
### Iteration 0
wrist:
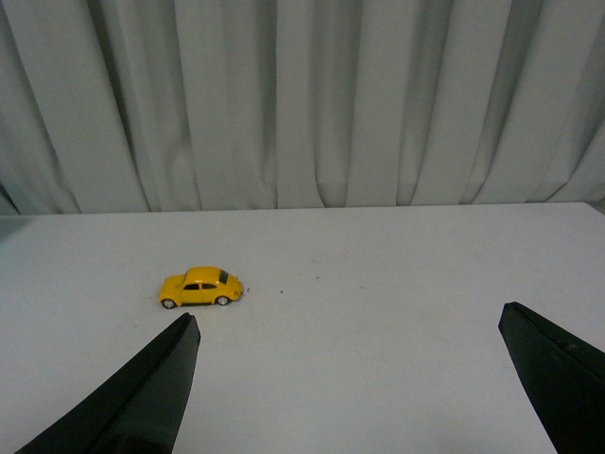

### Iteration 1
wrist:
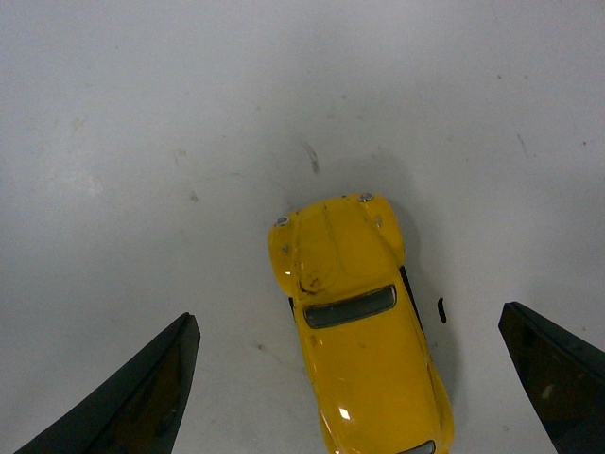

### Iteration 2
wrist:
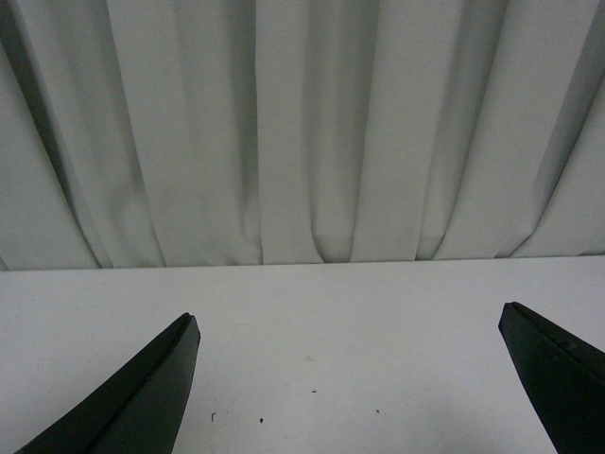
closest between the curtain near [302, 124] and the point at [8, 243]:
the curtain near [302, 124]
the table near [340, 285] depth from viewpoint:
52.6 centimeters
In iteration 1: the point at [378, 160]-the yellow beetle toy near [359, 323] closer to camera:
the yellow beetle toy near [359, 323]
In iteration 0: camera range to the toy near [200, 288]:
46.1 centimeters
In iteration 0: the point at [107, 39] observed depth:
51.9 centimeters
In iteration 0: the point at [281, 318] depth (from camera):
47.1 centimeters
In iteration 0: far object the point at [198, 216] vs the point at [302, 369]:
the point at [198, 216]
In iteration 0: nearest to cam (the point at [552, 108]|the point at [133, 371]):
the point at [133, 371]
